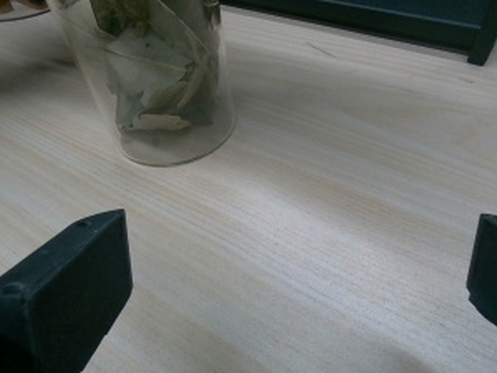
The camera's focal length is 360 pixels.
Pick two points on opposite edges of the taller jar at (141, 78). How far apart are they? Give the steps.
Real size ≈ 5.9 cm
Edges: (90, 85), (225, 67)
Size in pixels = √((225 − 90)² + (85 − 67)²) = 136 px
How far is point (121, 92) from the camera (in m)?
0.151
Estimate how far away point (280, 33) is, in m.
0.259
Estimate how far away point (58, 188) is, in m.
0.171
